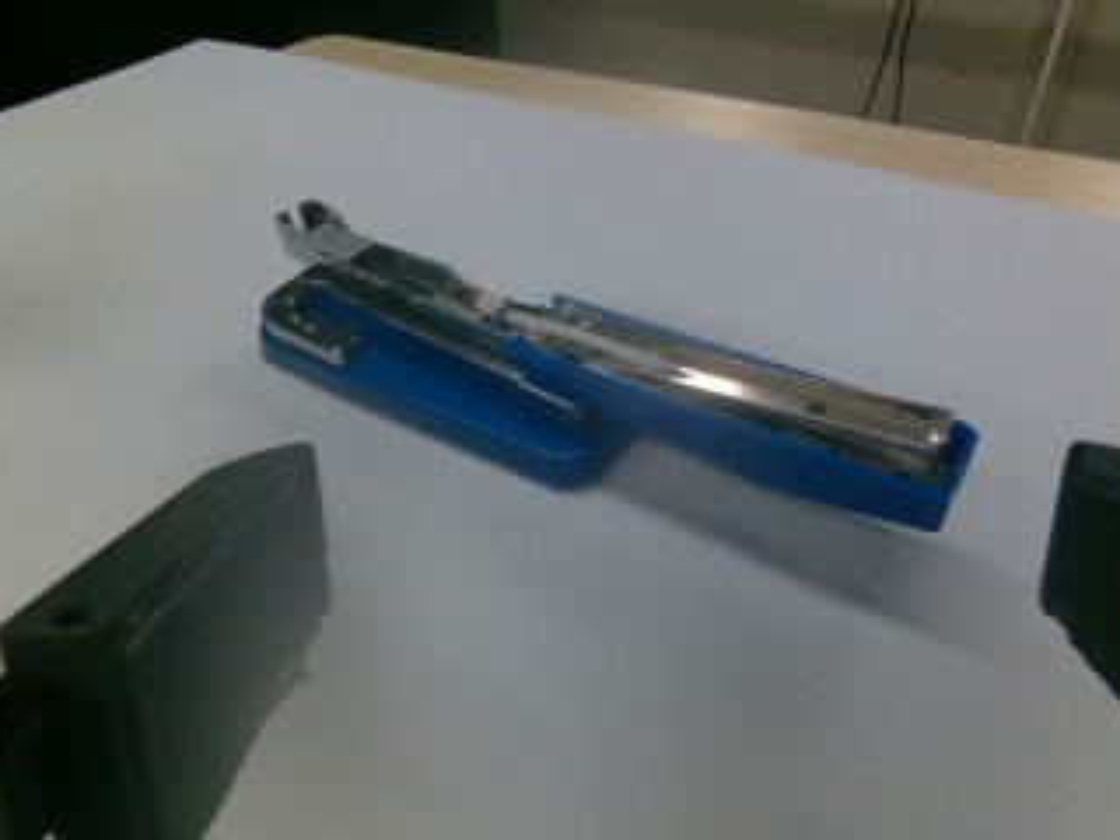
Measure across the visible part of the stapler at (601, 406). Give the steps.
True size ≈ 4.4 cm
Edge pixels: (576, 483), (630, 320)
Size in the image = √((630 − 576)² + (483 − 320)²) = 172 px
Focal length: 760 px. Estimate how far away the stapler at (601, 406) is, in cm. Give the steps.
Depth = focal length × true size / size in the image = 760 × 4.4 / 172 = 19.4 cm
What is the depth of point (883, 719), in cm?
15.0
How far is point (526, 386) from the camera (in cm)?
20.1
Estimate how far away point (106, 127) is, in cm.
41.3
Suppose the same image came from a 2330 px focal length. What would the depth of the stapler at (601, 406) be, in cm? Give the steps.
Depth = focal length × true size / size in the image = 2330 × 4.4 / 172 = 59.6 cm
